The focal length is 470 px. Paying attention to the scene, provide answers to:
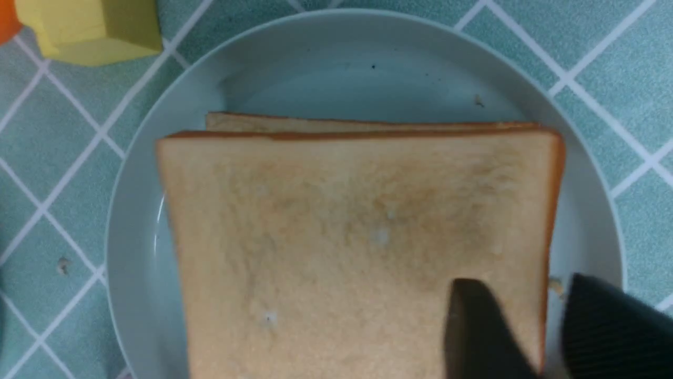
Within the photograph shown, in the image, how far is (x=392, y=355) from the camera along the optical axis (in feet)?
0.48

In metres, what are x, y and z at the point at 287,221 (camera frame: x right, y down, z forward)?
(-0.016, 0.008, 0.142)

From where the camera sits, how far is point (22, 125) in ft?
0.72

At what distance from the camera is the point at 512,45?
17.6cm

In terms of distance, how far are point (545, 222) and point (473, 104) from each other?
2.10 inches

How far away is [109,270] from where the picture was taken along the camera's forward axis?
7.54 inches

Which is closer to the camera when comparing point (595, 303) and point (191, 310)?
point (595, 303)

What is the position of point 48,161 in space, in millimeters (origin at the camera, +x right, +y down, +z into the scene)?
(-133, -15, 218)

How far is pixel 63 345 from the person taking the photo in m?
0.22

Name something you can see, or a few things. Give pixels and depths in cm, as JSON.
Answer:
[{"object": "top slice", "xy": [342, 242], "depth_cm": 14.2}, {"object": "plate", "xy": [133, 237], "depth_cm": 19.7}]

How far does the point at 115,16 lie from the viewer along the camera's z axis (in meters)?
0.18

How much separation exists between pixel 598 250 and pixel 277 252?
108 mm

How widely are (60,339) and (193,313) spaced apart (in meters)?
0.12

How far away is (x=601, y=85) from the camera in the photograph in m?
0.17

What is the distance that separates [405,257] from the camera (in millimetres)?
142

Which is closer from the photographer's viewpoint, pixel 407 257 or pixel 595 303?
pixel 595 303

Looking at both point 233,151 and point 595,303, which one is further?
point 233,151

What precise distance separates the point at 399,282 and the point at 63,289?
0.547ft
